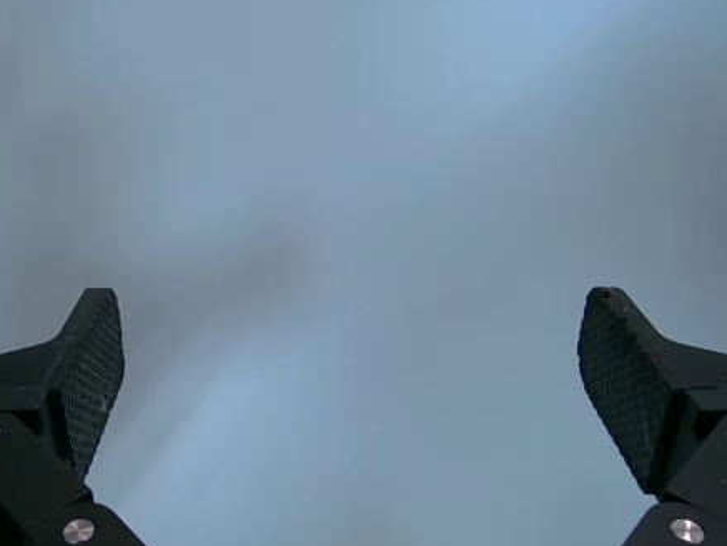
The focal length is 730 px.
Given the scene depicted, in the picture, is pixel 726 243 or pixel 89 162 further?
pixel 726 243

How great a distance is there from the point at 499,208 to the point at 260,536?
212 millimetres

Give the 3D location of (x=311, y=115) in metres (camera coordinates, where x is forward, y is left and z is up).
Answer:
(0.356, 0.026, 0.077)

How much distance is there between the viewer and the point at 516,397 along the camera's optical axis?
16.52 inches

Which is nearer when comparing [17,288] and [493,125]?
[17,288]

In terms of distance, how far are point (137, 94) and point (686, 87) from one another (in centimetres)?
31.6

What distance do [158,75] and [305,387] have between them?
165mm

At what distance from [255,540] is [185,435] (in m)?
0.065

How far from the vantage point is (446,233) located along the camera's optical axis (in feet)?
1.288

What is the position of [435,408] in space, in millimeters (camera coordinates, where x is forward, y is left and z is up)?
(396, -37, -73)

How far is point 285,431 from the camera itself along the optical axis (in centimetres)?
35.8

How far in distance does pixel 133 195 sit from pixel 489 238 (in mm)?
192

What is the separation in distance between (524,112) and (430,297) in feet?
0.377

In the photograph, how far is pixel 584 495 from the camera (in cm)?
44.5

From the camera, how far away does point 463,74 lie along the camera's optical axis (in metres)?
0.390

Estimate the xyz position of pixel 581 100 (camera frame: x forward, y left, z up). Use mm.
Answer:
(419, -121, 97)

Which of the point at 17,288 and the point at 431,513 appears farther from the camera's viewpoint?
the point at 431,513

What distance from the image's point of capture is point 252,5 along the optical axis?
340 millimetres

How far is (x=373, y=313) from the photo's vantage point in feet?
1.236

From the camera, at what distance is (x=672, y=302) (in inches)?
17.79

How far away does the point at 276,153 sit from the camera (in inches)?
13.72
